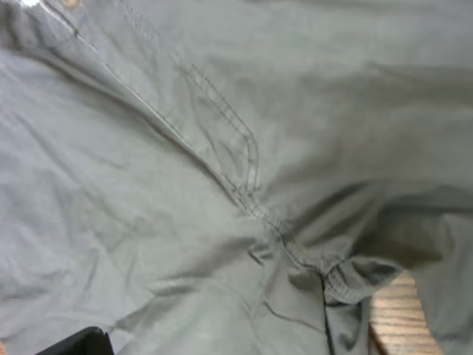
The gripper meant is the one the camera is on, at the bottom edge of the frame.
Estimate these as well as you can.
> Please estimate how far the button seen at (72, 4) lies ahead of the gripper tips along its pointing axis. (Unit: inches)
9.6 in ahead.
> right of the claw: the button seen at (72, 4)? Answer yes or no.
no
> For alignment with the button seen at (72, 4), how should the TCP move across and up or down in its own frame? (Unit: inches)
It's 6.4 in left and 3.3 in up in the gripper's frame.
